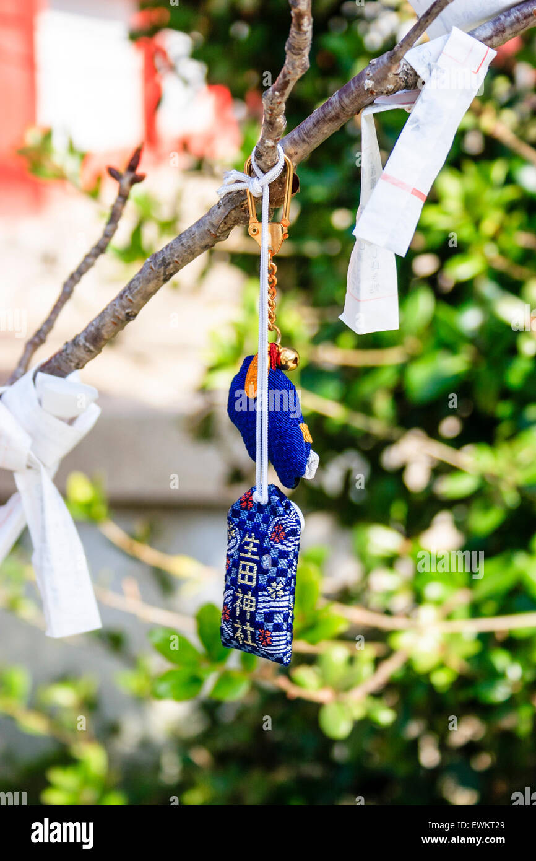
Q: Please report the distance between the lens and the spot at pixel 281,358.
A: 30.3 cm.
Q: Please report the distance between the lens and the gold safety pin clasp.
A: 29.4 cm.
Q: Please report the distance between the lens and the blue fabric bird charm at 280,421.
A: 29.8 cm.
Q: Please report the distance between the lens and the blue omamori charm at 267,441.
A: 29.7 cm.
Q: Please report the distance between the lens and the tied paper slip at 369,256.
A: 29.8 cm.
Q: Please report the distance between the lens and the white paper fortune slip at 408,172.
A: 28.4 cm.
